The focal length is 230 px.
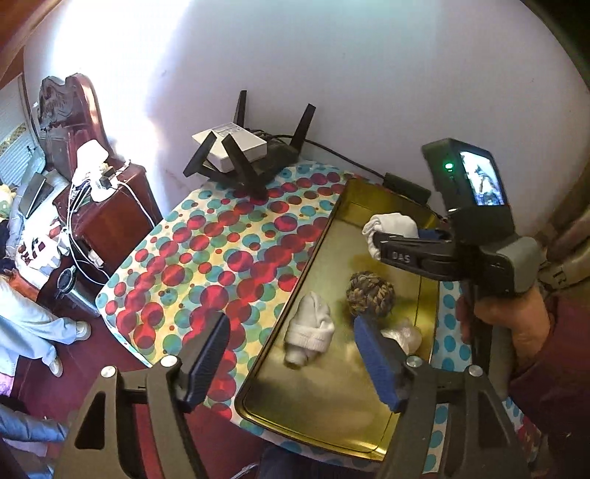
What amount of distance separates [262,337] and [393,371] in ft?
0.590

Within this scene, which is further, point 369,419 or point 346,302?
point 346,302

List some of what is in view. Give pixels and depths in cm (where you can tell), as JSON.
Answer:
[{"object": "crumpled clear plastic bag", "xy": [404, 334]}, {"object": "polka-dot tablecloth", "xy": [207, 254], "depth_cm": 28.6}, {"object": "small rolled white sock", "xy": [309, 332], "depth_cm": 19.3}, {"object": "shallow gold metal tray", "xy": [430, 295], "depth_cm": 23.4}, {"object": "brown-and-tan knotted rope ball", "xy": [370, 293]}]

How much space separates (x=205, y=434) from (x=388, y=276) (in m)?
0.928

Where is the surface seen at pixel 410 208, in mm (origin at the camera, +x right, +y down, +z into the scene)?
(185, -71, 313)

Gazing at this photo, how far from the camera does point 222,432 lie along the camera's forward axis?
673 mm

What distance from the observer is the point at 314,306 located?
8.43 inches

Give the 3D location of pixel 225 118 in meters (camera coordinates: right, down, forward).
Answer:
(-0.154, -0.322, 0.447)

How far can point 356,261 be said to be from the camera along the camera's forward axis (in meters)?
0.294

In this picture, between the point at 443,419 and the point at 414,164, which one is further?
the point at 414,164

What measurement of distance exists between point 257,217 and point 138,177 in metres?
0.726

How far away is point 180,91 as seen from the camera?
41.9 centimetres

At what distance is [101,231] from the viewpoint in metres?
0.639

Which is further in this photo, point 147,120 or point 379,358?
point 147,120

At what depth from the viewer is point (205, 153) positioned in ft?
1.035

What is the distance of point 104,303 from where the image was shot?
8.80 inches

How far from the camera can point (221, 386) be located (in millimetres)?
195
